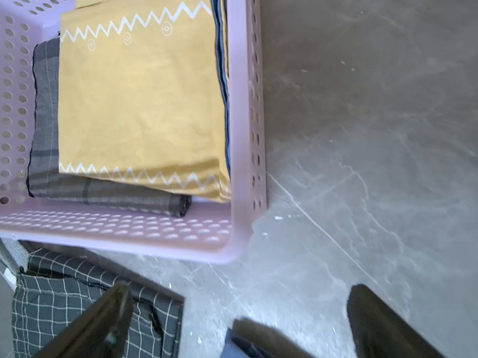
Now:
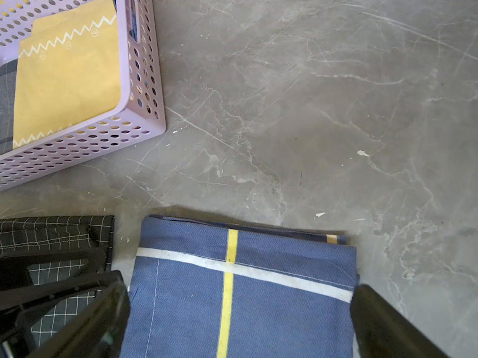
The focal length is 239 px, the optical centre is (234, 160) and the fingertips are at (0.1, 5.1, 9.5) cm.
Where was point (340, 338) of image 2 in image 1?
out of view
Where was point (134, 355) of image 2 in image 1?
out of view
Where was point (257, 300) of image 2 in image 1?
out of view
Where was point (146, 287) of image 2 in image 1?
out of view
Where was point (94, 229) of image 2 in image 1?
[158, 314]
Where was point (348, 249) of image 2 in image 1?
out of view
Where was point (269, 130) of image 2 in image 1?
[453, 281]
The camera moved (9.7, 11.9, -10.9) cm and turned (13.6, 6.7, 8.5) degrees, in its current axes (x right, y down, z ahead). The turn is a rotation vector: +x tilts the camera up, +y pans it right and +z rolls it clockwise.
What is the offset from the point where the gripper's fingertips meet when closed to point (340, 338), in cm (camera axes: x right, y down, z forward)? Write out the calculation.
Same point in image 1: out of view, so can't triangulate
Estimated depth ≈ 19.2 cm
Right of the camera ≈ 8.5 cm
Down from the camera ≈ 13.3 cm
Offset = (right, down, depth) − fingertips = (8.5, 13.3, 19.2) − (0.1, 5.1, 9.5) = (8.4, 8.2, 9.7) cm
Between the fingers? no
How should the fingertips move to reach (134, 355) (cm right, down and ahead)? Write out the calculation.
Same point in image 1: out of view, so can't triangulate
Estimated depth ≈ 24.0 cm
Right of the camera ≈ -10.1 cm
Down from the camera ≈ 18.3 cm
Offset = (right, down, depth) − fingertips = (-10.1, 18.3, 24.0) − (0.1, 5.1, 9.5) = (-10.2, 13.2, 14.5) cm
Between the fingers? no
